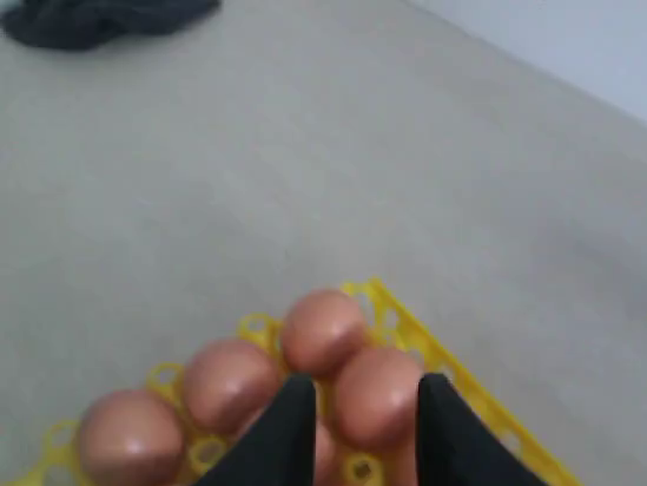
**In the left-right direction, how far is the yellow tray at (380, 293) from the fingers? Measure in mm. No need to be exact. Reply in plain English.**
Lining my fingers up with the yellow tray at (380, 293) takes a sideways move of 6 millimeters right.

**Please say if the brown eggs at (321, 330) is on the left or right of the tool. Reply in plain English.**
Compared with the jaws, the brown eggs at (321, 330) are off to the left.

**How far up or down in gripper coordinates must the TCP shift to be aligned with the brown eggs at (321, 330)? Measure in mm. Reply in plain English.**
The gripper's vertical error to the brown eggs at (321, 330), expressed in its own frame, is 55 millimeters down.

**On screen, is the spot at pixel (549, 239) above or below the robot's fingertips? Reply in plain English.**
In the photo, the spot at pixel (549, 239) is above the robot's fingertips.

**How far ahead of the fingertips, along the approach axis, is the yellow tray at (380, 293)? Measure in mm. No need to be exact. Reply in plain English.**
The forward offset of the yellow tray at (380, 293) from the gripper's fingertips along the gripper's axis is 236 millimeters.

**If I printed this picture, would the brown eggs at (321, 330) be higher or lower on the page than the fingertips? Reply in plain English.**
In the picture, the brown eggs at (321, 330) appears higher than the fingertips.

